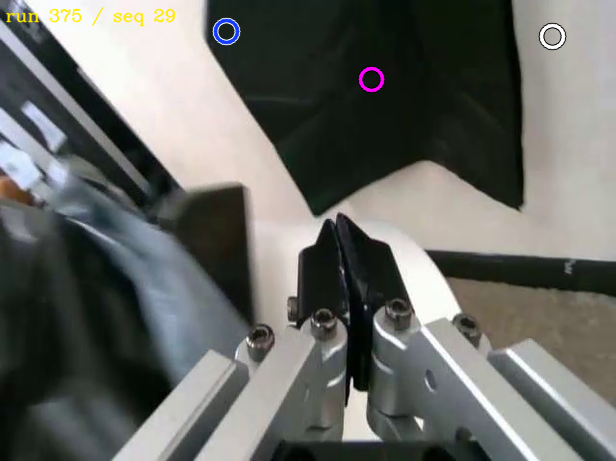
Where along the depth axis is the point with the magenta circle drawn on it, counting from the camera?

13.7 in.

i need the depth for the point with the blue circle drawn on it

13.0 in.

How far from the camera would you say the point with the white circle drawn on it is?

10.3 in.

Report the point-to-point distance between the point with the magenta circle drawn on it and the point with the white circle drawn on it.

6.4 in.

